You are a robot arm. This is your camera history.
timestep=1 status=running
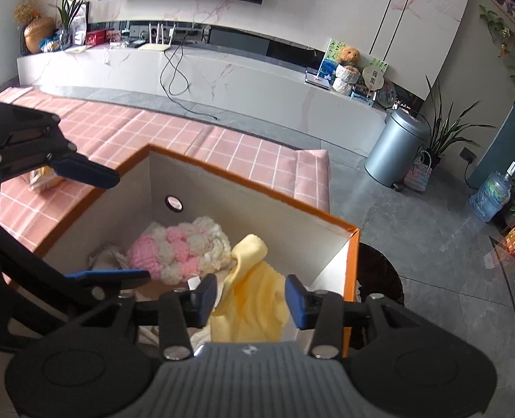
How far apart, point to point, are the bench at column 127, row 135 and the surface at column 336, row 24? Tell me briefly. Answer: Estimated: 1.393m.
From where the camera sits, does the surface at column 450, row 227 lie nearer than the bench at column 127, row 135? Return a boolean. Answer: false
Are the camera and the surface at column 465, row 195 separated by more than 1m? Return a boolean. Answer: true
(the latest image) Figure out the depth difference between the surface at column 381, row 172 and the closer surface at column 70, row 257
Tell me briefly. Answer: About 1.124m further away.
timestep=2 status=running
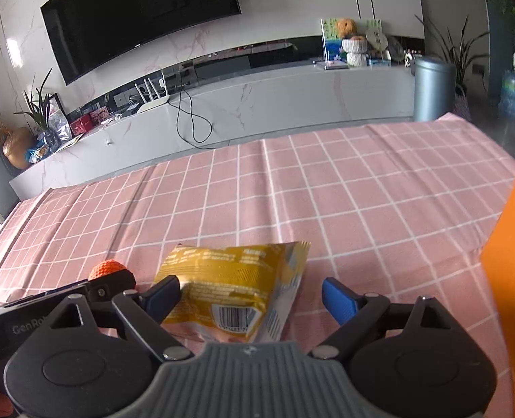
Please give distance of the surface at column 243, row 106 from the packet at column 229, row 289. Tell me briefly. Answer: approx 1.246m
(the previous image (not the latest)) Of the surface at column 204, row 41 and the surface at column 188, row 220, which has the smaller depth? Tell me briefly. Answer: Should be the surface at column 188, row 220.
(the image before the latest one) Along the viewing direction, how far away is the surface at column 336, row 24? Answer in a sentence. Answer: I'd estimate 1.144m.
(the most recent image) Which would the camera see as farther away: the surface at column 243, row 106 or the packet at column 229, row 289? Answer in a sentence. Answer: That would be the surface at column 243, row 106.
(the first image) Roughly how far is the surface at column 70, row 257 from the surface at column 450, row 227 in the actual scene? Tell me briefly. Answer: 1.702m or so.
